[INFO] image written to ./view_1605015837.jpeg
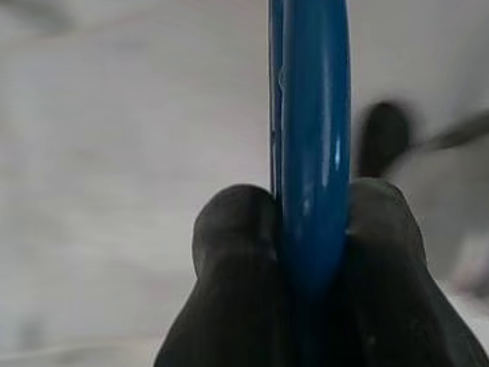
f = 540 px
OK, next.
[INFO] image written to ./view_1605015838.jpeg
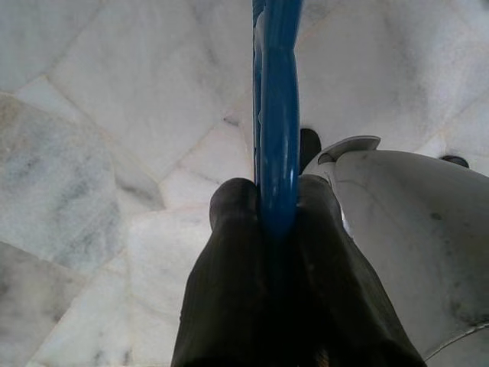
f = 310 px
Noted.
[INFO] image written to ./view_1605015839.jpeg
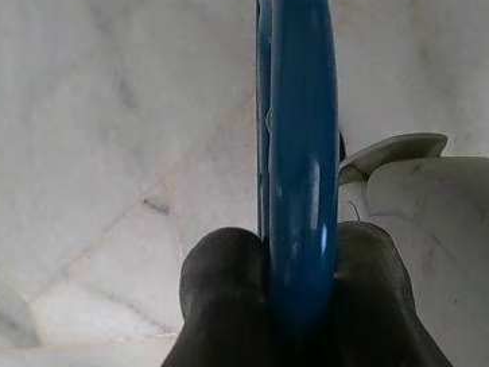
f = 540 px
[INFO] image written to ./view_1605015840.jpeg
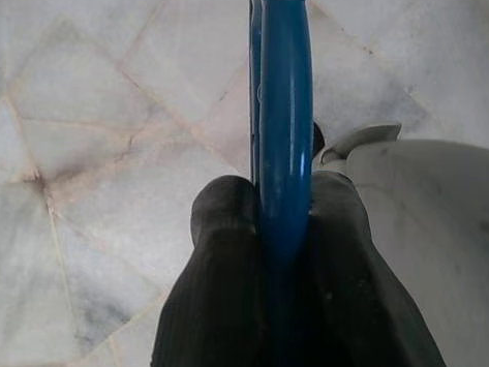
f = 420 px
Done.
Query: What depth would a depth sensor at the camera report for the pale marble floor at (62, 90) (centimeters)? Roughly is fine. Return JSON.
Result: {"answer_cm": 60}
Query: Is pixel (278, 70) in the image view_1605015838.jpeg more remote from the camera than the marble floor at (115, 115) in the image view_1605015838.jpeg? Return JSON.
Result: {"answer": false}
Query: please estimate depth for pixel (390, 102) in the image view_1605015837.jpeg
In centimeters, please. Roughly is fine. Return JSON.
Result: {"answer_cm": 56}
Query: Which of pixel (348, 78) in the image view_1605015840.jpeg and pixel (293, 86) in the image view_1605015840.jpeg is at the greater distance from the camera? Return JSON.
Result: {"answer": "pixel (348, 78) in the image view_1605015840.jpeg"}
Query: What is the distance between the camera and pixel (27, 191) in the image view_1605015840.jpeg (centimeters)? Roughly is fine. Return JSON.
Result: {"answer_cm": 63}
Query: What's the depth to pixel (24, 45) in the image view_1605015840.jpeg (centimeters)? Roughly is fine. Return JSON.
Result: {"answer_cm": 59}
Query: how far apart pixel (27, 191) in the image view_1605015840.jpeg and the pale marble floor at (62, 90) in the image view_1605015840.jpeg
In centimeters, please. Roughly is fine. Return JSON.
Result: {"answer_cm": 16}
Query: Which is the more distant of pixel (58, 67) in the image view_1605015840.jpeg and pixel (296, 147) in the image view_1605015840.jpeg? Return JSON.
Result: {"answer": "pixel (58, 67) in the image view_1605015840.jpeg"}
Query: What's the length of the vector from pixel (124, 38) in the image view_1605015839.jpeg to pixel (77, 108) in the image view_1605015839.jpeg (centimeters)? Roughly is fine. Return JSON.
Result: {"answer_cm": 9}
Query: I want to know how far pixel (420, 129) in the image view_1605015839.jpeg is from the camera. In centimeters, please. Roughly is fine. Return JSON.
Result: {"answer_cm": 60}
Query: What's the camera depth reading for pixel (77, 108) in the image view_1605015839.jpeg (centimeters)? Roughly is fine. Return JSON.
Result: {"answer_cm": 62}
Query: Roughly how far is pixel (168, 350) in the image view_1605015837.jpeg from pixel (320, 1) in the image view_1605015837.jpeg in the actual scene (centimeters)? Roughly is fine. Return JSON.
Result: {"answer_cm": 5}
